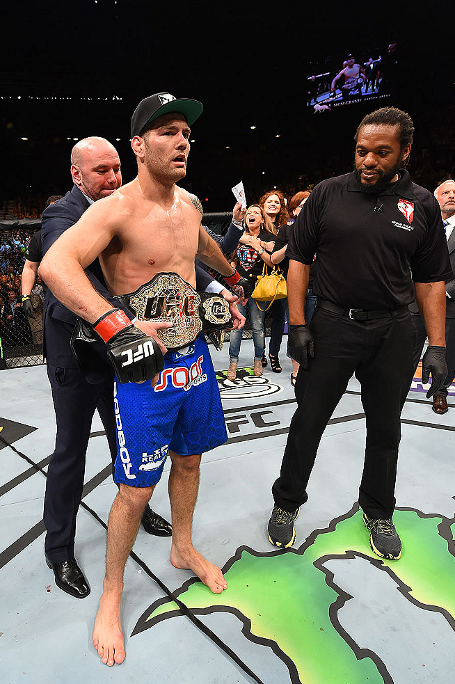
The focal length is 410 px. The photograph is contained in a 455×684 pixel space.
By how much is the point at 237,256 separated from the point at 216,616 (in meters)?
3.02

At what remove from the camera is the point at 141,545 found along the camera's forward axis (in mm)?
1833

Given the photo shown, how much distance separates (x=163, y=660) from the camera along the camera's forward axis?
4.24 feet

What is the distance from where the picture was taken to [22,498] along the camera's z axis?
2144 millimetres

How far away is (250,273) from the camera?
3746 mm

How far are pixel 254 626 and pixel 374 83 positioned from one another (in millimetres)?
11918

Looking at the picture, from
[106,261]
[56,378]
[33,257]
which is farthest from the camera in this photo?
[33,257]

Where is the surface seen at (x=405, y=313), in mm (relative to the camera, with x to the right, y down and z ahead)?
(726, -117, 1661)

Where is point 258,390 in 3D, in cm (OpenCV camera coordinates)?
(28, 44, 369)

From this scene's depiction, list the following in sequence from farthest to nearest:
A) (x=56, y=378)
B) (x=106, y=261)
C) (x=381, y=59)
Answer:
1. (x=381, y=59)
2. (x=56, y=378)
3. (x=106, y=261)

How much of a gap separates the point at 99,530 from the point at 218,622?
76 cm

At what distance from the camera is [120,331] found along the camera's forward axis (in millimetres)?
1051

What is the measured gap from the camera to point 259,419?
312 centimetres

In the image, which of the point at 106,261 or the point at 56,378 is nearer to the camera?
the point at 106,261

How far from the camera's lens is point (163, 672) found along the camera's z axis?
4.12ft

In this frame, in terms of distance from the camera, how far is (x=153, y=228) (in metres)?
1.24

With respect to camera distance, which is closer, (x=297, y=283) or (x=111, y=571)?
(x=111, y=571)

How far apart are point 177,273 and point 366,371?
2.99ft

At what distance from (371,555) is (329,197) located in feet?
4.98

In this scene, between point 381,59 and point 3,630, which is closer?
point 3,630

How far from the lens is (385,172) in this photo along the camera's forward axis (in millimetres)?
1509

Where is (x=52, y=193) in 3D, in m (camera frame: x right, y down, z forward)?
(-5.25, -4.48, 12.18)

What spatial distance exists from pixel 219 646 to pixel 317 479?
1.12 m
